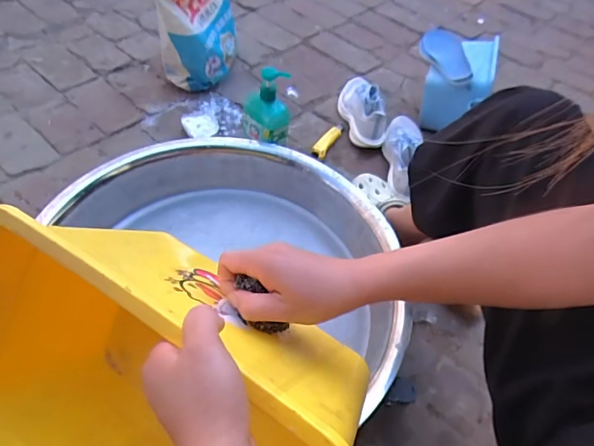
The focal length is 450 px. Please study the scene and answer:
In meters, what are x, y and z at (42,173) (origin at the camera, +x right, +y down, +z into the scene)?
(-0.580, -0.113, 1.027)

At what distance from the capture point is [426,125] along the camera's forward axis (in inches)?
47.73

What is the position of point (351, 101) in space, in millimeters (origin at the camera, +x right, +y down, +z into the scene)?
(144, -318, 1183)

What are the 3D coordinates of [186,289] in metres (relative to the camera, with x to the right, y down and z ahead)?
(-0.100, 0.060, 0.408)

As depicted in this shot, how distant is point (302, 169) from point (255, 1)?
1.018 meters

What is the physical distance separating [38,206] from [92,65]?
569 millimetres

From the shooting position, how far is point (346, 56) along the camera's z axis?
1.434m

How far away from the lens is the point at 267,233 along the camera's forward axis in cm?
91.6

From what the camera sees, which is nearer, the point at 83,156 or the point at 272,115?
the point at 272,115

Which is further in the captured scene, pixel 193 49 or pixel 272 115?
pixel 193 49

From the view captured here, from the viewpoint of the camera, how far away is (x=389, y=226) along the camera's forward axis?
31.44 inches

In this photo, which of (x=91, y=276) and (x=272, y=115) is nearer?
(x=91, y=276)

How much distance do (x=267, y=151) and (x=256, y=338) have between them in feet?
1.894

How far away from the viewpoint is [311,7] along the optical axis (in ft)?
5.351

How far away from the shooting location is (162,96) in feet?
4.041

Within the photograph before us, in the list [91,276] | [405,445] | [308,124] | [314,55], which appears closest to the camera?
[91,276]

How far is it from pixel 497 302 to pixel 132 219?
69.2 cm

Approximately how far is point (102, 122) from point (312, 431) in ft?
3.537

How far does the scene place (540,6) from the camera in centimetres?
177.4

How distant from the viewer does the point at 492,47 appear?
1121mm

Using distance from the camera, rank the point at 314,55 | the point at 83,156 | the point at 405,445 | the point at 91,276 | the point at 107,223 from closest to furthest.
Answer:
the point at 91,276 < the point at 405,445 < the point at 107,223 < the point at 83,156 < the point at 314,55

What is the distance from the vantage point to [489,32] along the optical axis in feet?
5.151

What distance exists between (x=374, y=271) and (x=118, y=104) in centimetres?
104.6
